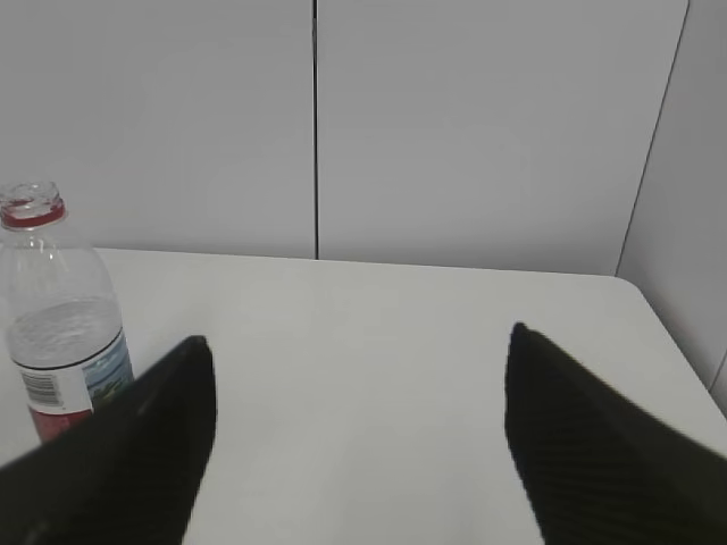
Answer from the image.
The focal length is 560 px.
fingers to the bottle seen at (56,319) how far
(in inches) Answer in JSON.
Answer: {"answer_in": 10.9}
